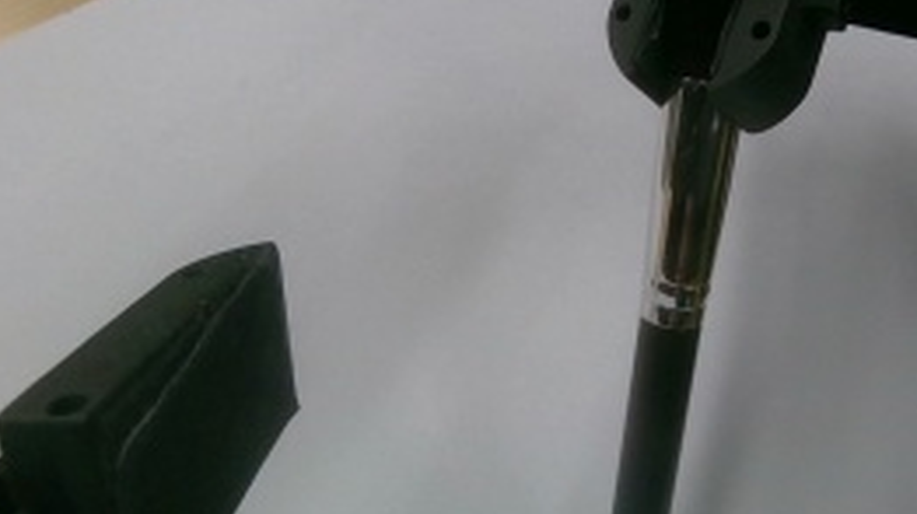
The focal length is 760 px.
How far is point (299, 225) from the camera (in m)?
0.295
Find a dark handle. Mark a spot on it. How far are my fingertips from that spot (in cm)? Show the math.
Where the fingertips would meet: pixel (603, 277), depth ≈ 11.4 cm
Dark handle: pixel (666, 344), depth ≈ 13.6 cm
Ahead = object depth - fingertip depth = 13.6 - 11.4 = 2.2 cm
Right of the fingertips ≈ 1.3 cm
Down from the fingertips ≈ 1.4 cm
Total distance = √(ahead² + right² + down²) = √(2.2² + 1.3² + 1.4²) = 2.9 cm
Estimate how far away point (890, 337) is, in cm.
26.8
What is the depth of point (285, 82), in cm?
37.6
